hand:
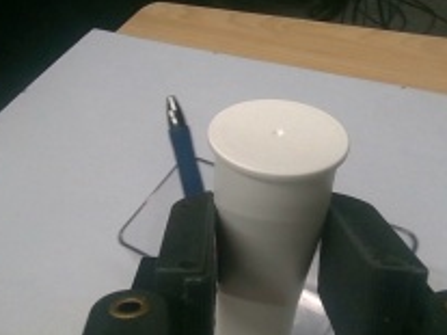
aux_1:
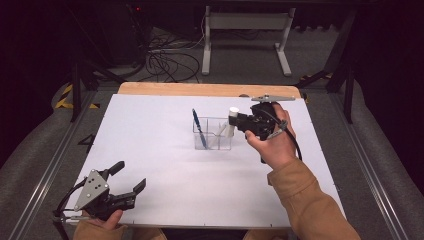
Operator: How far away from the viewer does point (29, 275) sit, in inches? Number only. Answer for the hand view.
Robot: 14.3
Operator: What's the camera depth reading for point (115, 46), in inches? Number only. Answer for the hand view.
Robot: 22.3
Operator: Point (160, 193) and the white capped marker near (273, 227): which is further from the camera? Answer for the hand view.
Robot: point (160, 193)
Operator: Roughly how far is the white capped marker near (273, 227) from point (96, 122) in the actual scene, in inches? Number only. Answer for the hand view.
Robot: 16.5
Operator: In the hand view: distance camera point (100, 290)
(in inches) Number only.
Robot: 13.2
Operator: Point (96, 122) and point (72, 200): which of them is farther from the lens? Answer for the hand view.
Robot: point (96, 122)
